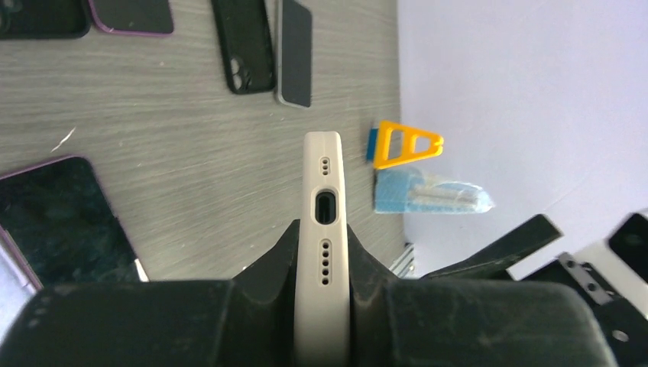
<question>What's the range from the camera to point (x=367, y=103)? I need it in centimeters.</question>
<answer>65.4 centimeters</answer>
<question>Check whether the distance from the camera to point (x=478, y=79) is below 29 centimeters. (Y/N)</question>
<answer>N</answer>
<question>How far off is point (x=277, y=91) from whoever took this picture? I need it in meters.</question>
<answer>0.441 meters</answer>
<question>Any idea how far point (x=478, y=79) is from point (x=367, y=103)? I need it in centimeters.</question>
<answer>26.6 centimeters</answer>
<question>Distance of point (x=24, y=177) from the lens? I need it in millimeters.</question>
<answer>237 millimeters</answer>
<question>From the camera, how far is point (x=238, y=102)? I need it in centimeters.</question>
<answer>39.7 centimeters</answer>
